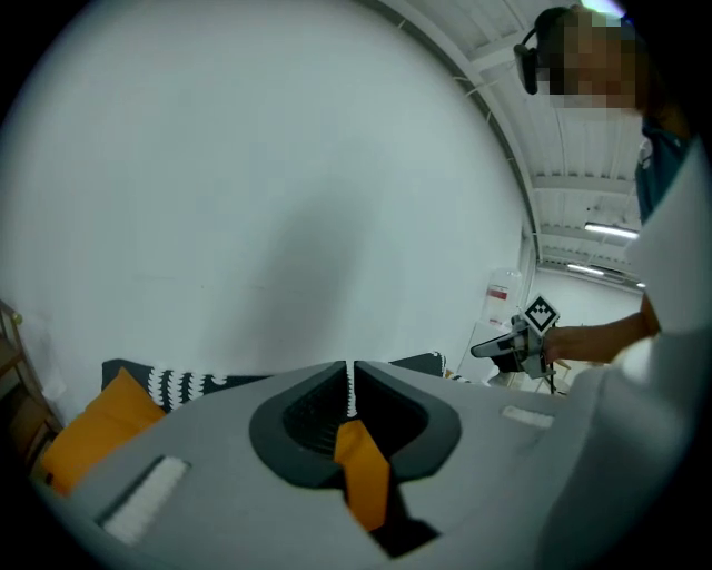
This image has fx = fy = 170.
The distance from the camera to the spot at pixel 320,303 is 52.6 centimeters.
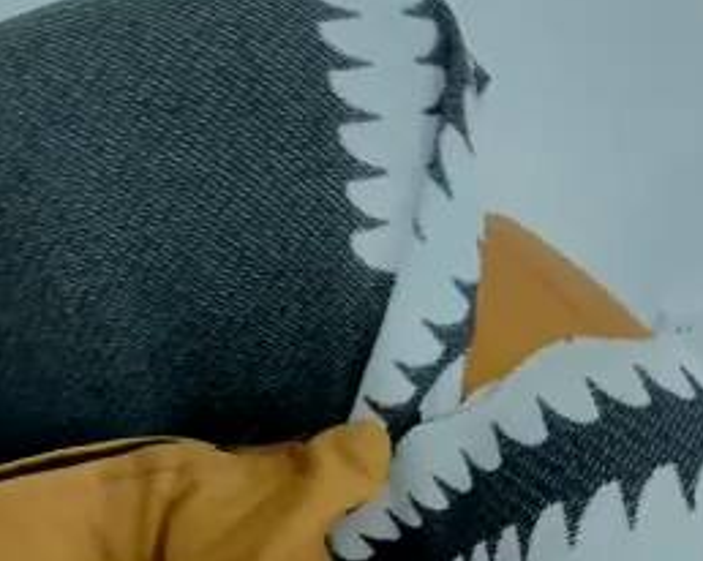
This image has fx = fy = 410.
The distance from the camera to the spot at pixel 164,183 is 13.3 centimeters.
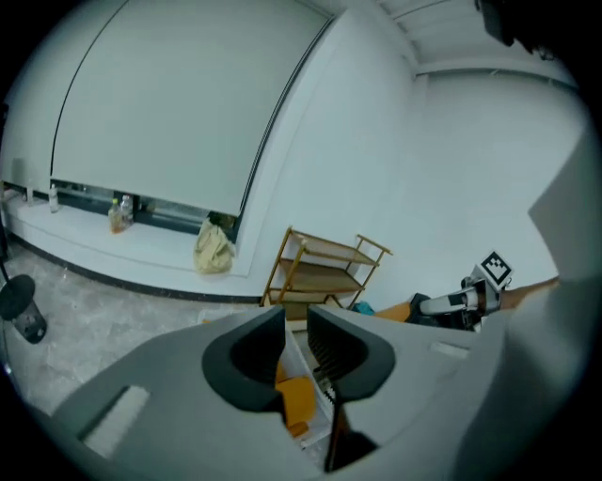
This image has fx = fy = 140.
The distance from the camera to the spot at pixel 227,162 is 73.5 centimeters.
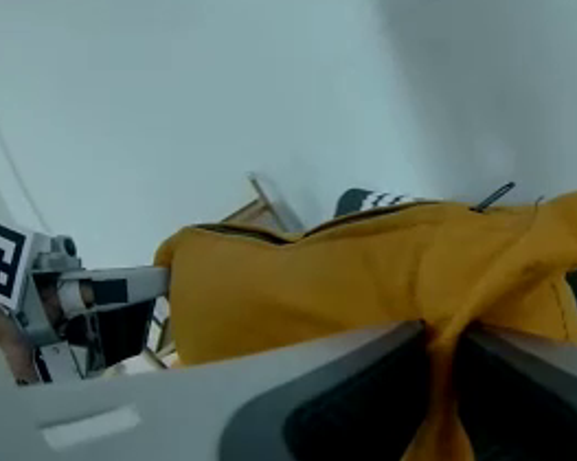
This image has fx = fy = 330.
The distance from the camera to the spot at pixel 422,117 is 44.0 centimeters.
